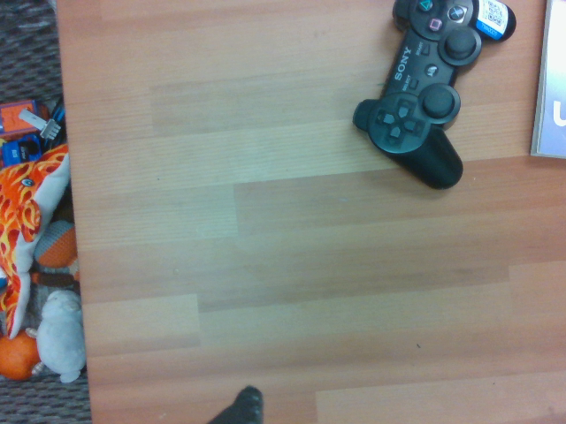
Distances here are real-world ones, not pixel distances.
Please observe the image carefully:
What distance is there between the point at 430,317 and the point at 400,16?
23.3 centimetres

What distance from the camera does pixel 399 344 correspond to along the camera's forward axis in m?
0.428

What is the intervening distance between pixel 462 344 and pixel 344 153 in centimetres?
17.8

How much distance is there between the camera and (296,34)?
437mm

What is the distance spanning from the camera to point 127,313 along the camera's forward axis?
17.04 inches

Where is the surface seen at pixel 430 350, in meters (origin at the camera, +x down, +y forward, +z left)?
(0.114, 0.427, -0.115)

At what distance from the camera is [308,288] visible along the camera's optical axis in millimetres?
431

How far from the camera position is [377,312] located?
16.88 inches

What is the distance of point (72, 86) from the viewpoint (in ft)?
1.441

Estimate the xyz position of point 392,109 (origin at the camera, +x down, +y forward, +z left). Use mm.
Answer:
(-71, 392, -79)

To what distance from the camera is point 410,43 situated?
1.301 feet

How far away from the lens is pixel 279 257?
43.2cm

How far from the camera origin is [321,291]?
43.0 cm

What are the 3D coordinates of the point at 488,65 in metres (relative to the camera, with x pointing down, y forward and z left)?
(-0.113, 0.433, -0.163)

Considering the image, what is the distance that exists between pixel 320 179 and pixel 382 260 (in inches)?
3.21

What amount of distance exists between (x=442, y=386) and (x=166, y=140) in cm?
29.5

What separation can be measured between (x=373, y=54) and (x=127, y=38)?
20.0cm

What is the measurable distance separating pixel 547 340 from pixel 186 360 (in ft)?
0.938
